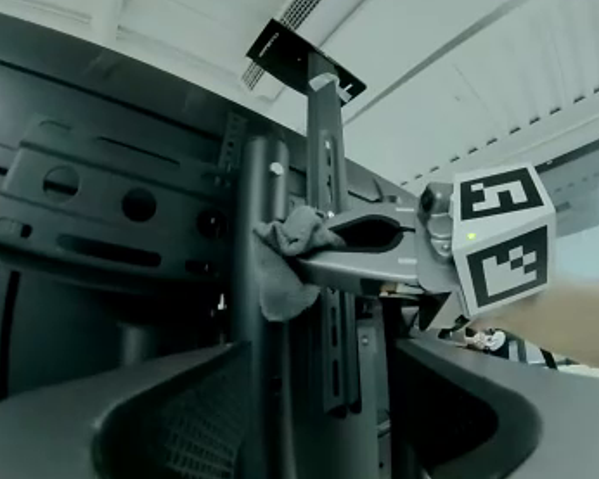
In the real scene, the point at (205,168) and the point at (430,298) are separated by 0.238 m, point to point.
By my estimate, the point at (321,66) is 0.418 m from the camera.
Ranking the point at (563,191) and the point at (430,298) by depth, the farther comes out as the point at (563,191).
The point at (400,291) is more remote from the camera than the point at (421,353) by 0.108 m.
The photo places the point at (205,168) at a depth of 0.254 m.
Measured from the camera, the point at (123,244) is 0.191 m away.
